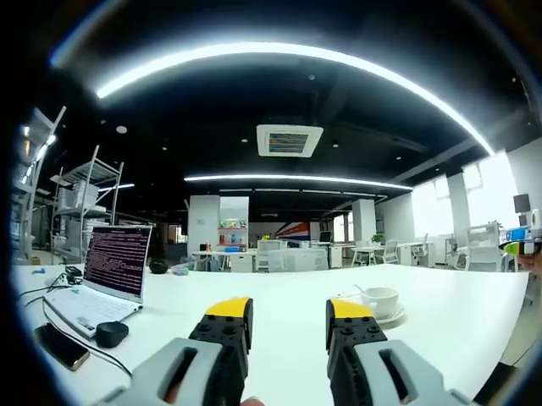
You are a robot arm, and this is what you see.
Prompt: Along the viewing direction, how far away is the spot at (334,116)?
Response: 7.3 ft

Prompt: Compute the depth difference, the spot at (204,286) minus the white cup at (380,300).
Response: 1.3 ft

Prompt: What's the distance to the spot at (198,131) from the camera position?
Response: 7.7 ft

Prompt: From the camera, how far is the white saucer at (391,317)?
Response: 1.1 ft

Prompt: the spot at (189,203) or the white table at (280,338) nearer to camera
Response: the white table at (280,338)

Prompt: Please report how much more distance separates the camera from the spot at (185,241) than from the spot at (338,119).
Response: 8.7 ft

